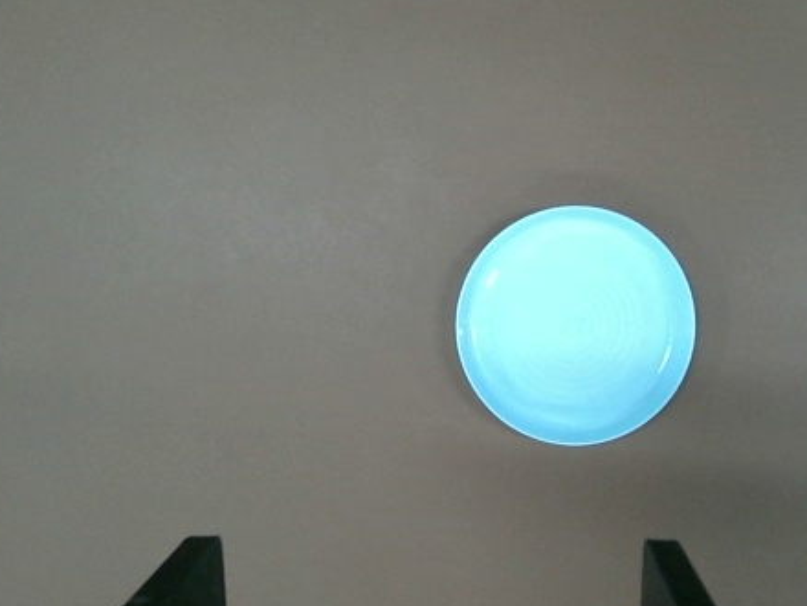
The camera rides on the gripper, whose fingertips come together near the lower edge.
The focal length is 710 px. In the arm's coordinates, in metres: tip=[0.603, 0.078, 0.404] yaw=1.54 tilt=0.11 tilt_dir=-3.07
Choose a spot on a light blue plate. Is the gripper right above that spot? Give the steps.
Light blue plate: at (574, 316)
Spot straight below the gripper: (471, 398)
Gap right in the picture ≈ 0.083 m
Gap up in the picture ≈ 0.065 m
Picture right, in the arm's axes = (cos(yaw), sin(yaw)) = (cos(1.54), sin(1.54)) = (0.031, 1.000)
Picture up, in the arm's axes = (-sin(yaw), cos(yaw)) = (-1.000, 0.031)
Move = gap right * picture right + gap up * picture up = 0.083 * (0.031, 1.000) + 0.065 * (-1.000, 0.031) = (-0.062, 0.085) m
New position = tip + move = (0.603, 0.078) + (-0.062, 0.085) = (0.541, 0.163) m
Distance to move = sqrt((-0.062)^2 + 0.085^2) = 0.105 m
Lined up (within 0.02 m)? 0.105 >= 0.02, so no
